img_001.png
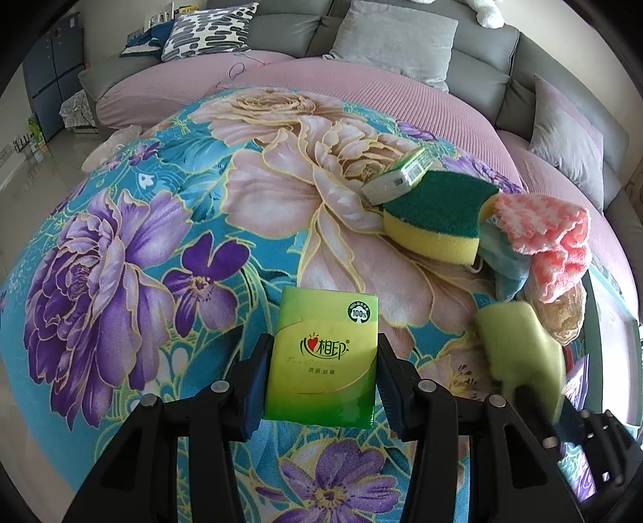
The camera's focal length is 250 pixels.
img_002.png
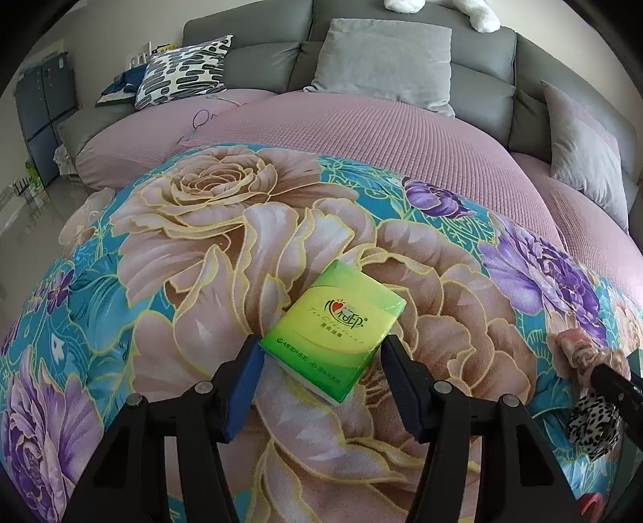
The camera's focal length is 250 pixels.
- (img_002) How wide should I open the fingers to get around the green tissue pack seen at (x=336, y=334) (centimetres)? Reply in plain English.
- My estimate is 4.5 centimetres.
